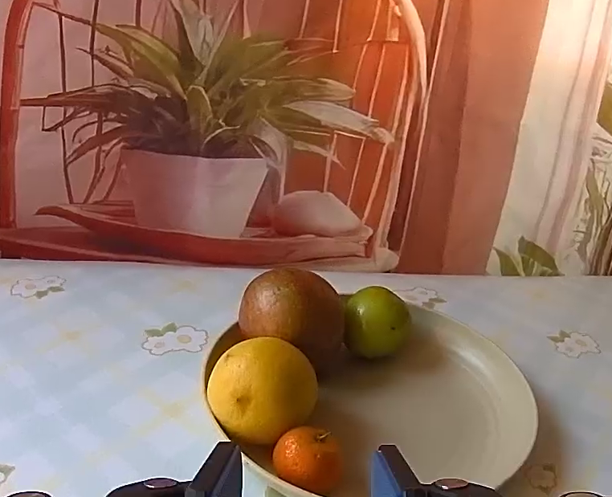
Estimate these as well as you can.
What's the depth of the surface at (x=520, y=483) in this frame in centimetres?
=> 28.8cm
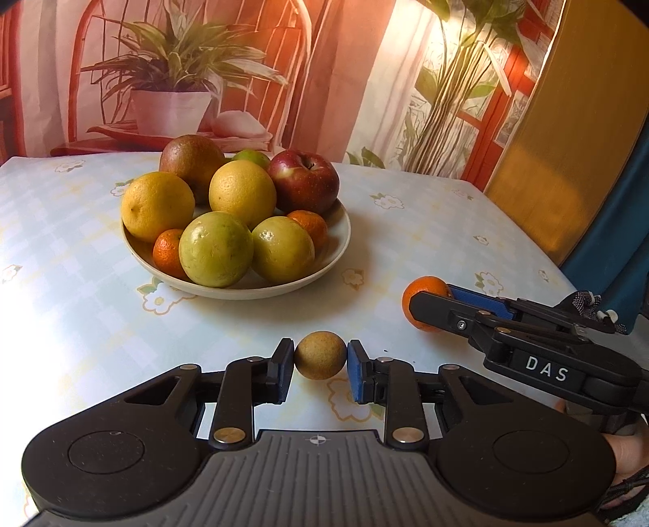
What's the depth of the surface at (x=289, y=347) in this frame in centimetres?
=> 12.2cm
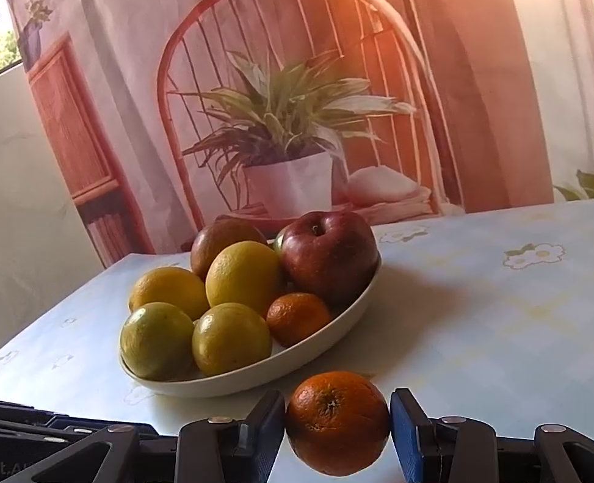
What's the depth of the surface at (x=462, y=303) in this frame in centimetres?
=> 27.1cm
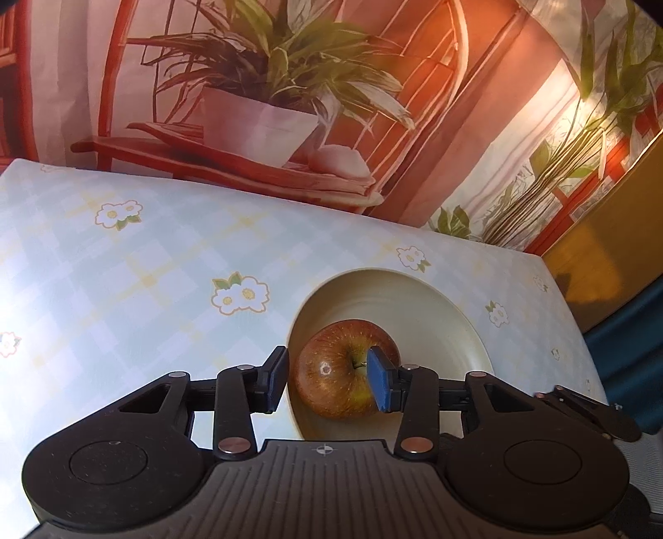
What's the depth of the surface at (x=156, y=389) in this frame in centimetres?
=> 7.8cm
